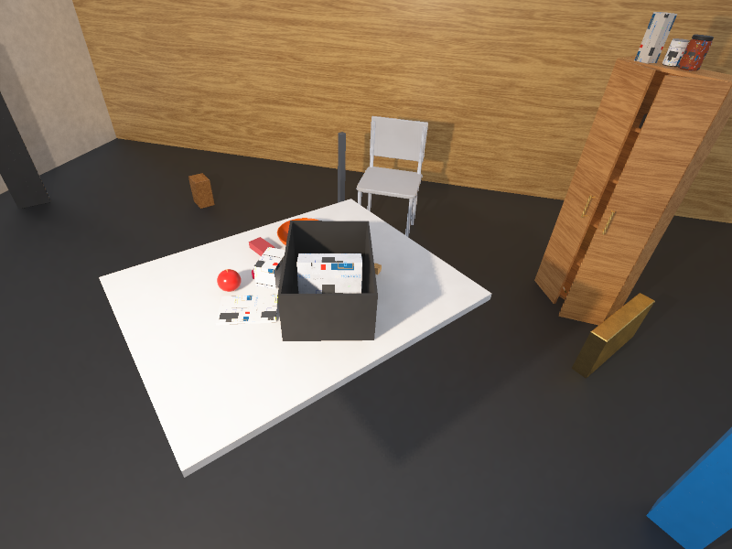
> what's the real distance the block at (259, 245) to the box at (329, 273)
[meters]
0.41 m
> From the camera's viewpoint, is the point at (689, 93) closer in than the box at (329, 273)?
nope
> Who is nearer to the camera, the block at (259, 245) or the point at (334, 264)?
the point at (334, 264)
> Of the point at (618, 265) and the point at (328, 222), which is a longer way from the camera?
the point at (618, 265)
> Measure how far the point at (239, 397) and the point at (653, 399) are from each other. [meters]
2.21 m
